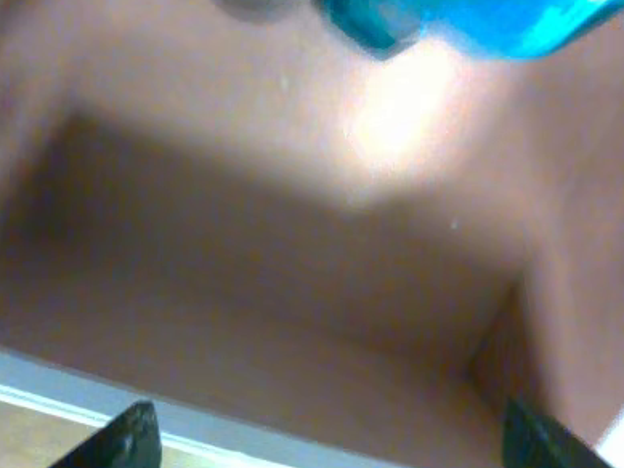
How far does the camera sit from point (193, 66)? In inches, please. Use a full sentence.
The depth of point (193, 66) is 7.2 inches.
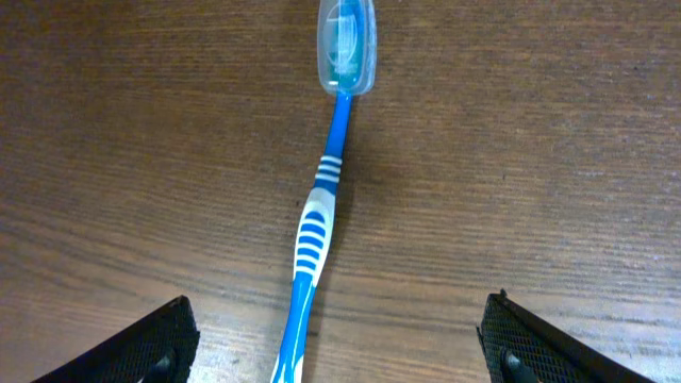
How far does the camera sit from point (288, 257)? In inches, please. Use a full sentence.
The depth of point (288, 257) is 5.9 inches.
